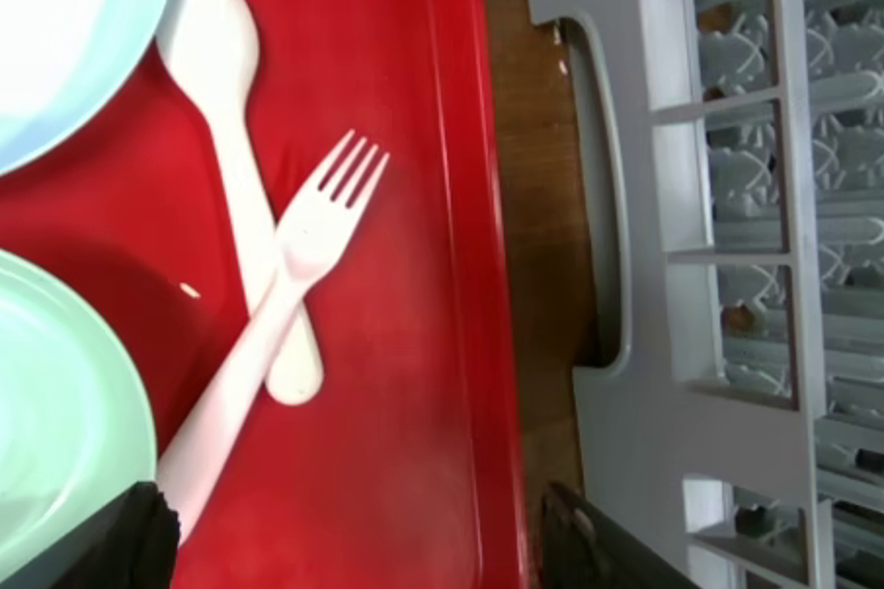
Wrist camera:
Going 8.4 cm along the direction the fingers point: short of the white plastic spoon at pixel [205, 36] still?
Yes.

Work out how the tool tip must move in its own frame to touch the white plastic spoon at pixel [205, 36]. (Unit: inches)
Left by 1.9 in, then up by 2.2 in, then forward by 5.9 in.

